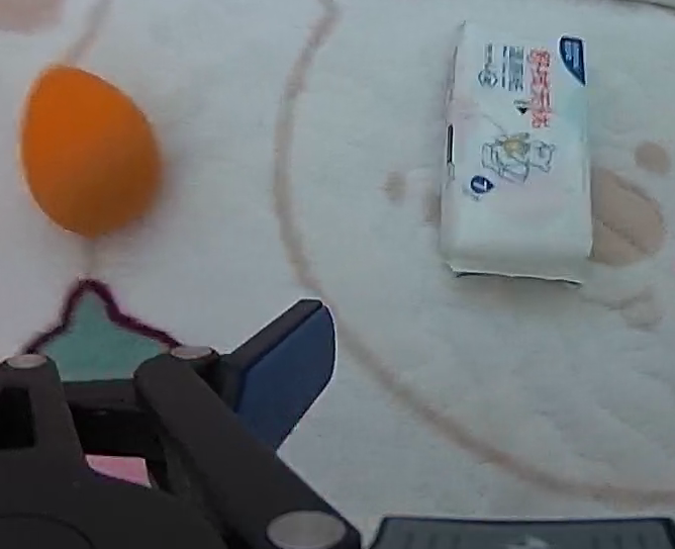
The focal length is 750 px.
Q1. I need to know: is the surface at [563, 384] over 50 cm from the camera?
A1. no

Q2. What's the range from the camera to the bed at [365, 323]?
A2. I'd say 21.8 cm.

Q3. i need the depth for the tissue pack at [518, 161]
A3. Estimated at 22.0 cm.

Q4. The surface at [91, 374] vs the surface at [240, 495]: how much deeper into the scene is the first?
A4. 13.1 cm more distance.

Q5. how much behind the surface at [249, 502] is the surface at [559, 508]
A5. It's 13.1 cm deeper.

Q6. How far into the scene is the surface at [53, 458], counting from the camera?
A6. 7.9 cm or so.

